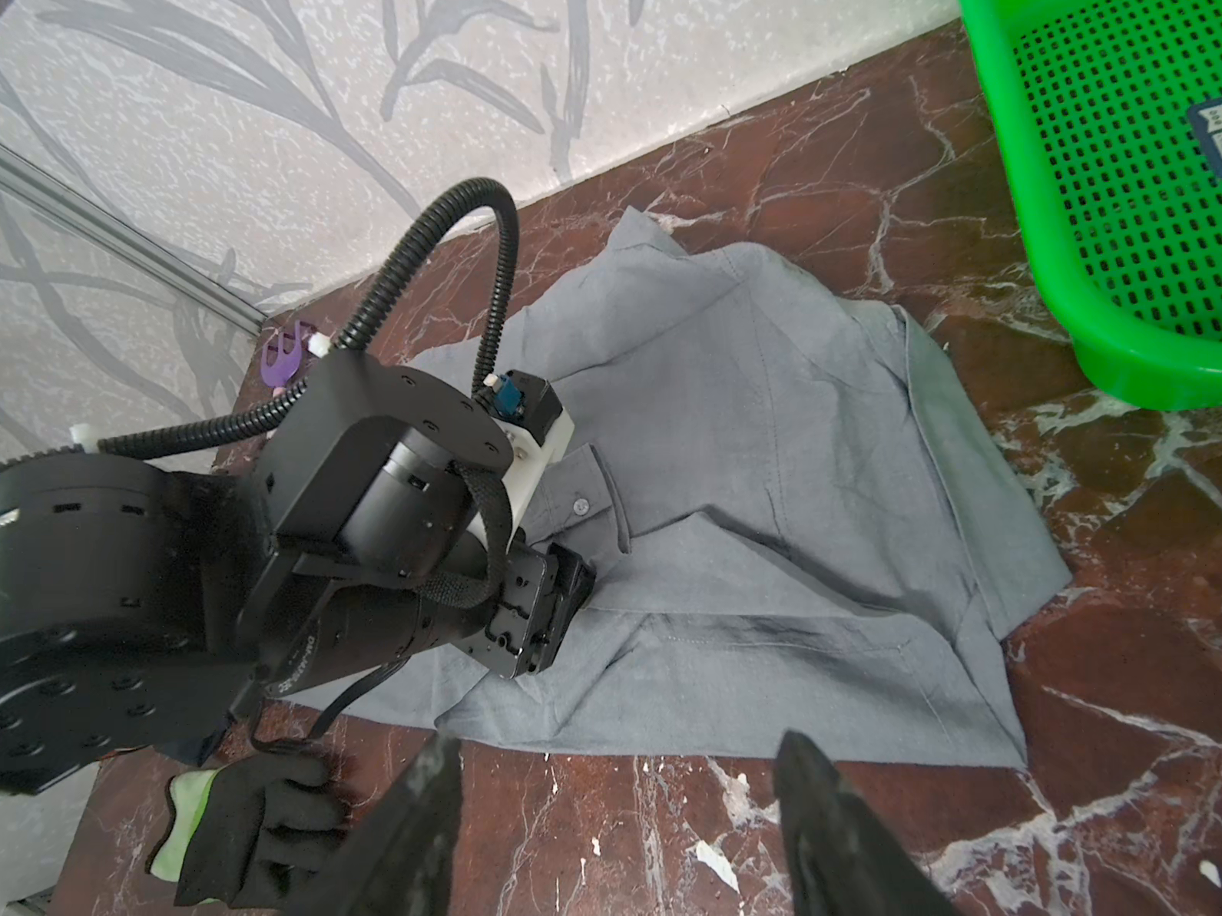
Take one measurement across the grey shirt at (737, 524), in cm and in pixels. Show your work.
Physical size ≈ 28.8 cm
Edge pixels: (682, 754), (800, 270)
Apparent size = √((800 − 682)² + (754 − 270)²) = 498 px
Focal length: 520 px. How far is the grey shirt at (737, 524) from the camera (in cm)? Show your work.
Depth = focal length × physical size / apparent size = 520 × 28.8 / 498 = 30.1 cm
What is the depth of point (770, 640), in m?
0.30
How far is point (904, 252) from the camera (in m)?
0.36
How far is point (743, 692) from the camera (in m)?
0.30
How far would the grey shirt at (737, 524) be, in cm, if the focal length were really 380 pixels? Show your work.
Depth = focal length × physical size / apparent size = 380 × 28.8 / 498 = 22.0 cm
